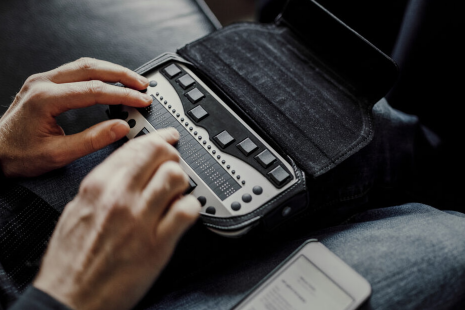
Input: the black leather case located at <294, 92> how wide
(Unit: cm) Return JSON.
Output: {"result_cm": 22.3}
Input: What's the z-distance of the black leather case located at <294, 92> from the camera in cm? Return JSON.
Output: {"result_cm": 48.1}
